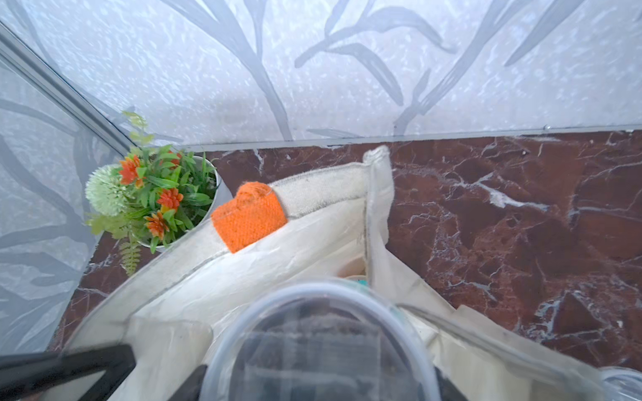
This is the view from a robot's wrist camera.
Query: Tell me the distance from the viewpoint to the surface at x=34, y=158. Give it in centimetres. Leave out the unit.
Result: 49.4
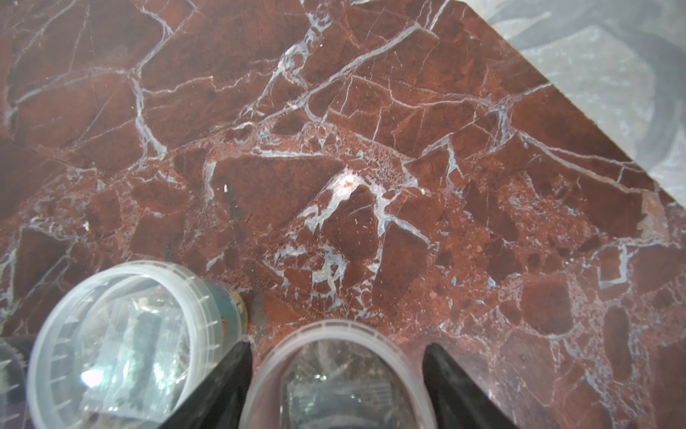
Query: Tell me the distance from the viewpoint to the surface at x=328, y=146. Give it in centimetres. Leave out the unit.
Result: 18.1
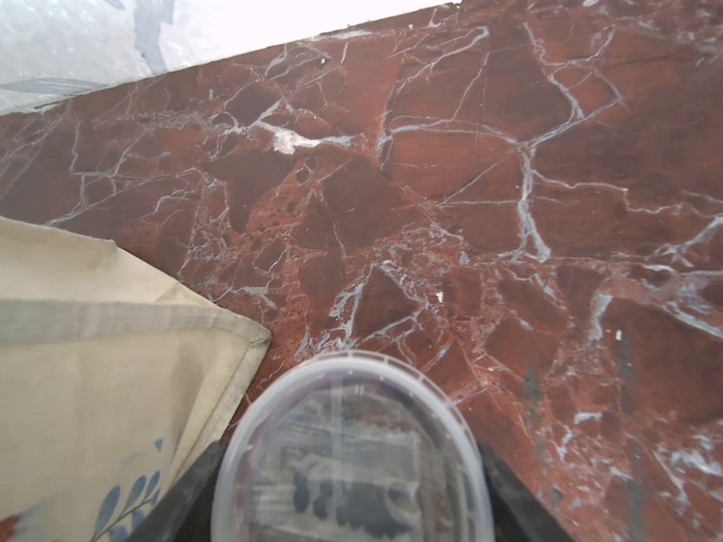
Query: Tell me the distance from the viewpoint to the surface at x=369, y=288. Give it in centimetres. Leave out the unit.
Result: 22.3
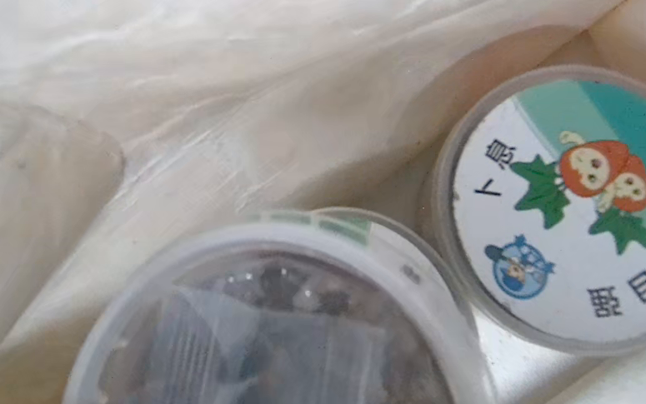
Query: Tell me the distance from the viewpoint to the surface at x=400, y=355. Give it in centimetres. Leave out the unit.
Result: 9.0
